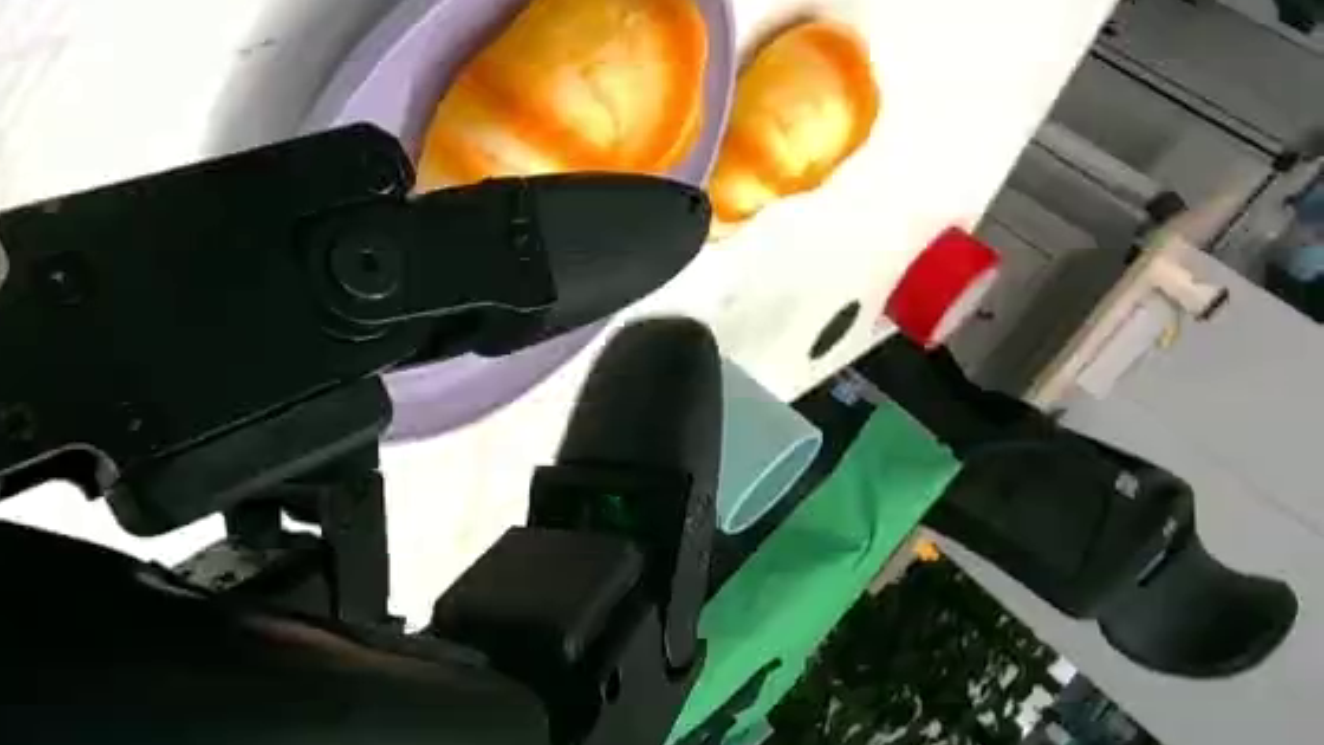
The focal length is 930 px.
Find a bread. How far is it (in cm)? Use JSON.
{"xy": [592, 81], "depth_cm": 25.8}
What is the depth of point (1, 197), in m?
0.209
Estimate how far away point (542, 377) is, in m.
0.401
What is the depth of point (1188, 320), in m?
2.097
